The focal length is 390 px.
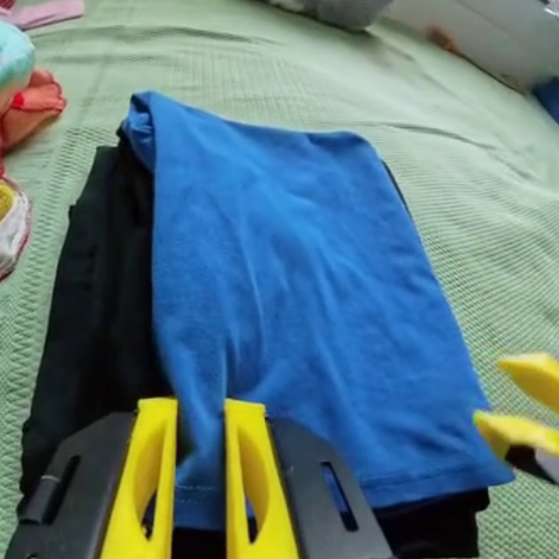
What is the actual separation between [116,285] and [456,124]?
103.0 centimetres

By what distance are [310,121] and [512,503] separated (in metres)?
0.62

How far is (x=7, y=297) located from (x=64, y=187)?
6.51 inches

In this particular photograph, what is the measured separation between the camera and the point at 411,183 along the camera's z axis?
0.65 meters

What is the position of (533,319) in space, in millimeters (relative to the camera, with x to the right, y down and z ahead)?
(415, 32, 588)

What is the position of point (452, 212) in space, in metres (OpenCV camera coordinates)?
(0.285, -0.125, 0.648)

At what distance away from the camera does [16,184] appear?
1.280 feet

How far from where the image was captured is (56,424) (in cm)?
22.0

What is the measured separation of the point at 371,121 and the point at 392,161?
122 millimetres

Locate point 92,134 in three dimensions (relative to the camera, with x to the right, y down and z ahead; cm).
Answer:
(-23.9, -21.6, 50.4)

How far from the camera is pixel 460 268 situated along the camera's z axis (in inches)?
22.26

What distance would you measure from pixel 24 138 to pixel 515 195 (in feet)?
3.02

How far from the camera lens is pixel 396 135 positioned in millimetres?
749

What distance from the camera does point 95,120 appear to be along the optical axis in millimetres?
530

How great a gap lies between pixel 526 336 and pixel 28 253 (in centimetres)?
66.6

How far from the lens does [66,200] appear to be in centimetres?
41.3

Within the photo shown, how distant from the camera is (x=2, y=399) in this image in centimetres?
26.0

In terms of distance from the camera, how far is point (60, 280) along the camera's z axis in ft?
1.01
